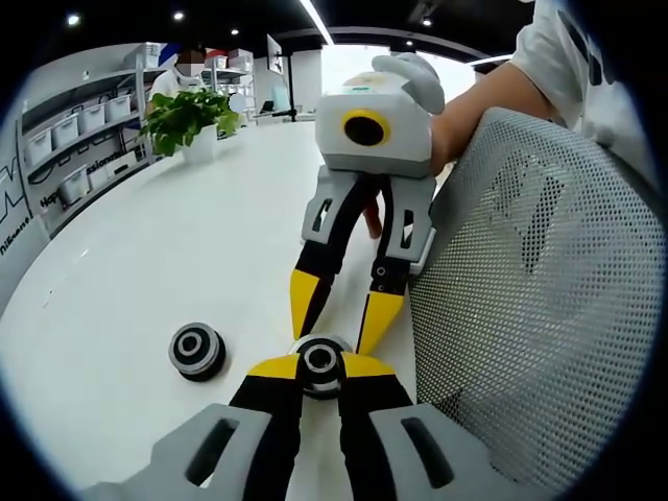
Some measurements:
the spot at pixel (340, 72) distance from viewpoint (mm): 3849
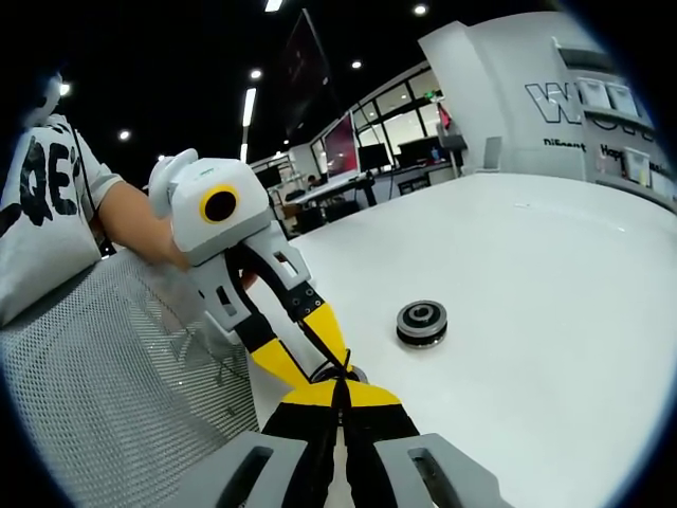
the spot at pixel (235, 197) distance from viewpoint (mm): 127
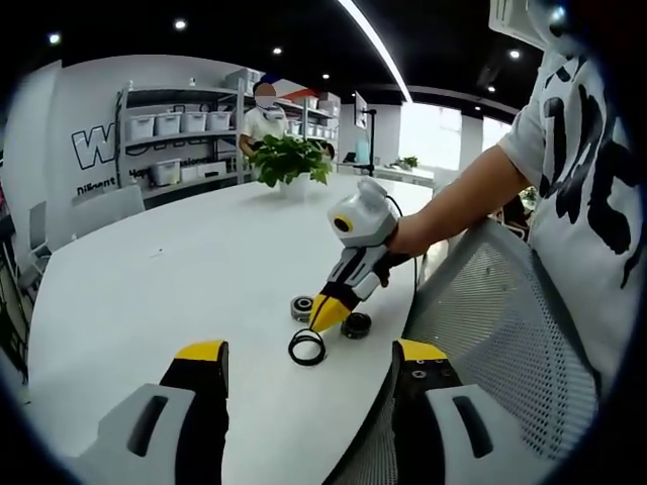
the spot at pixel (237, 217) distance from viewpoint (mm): 725
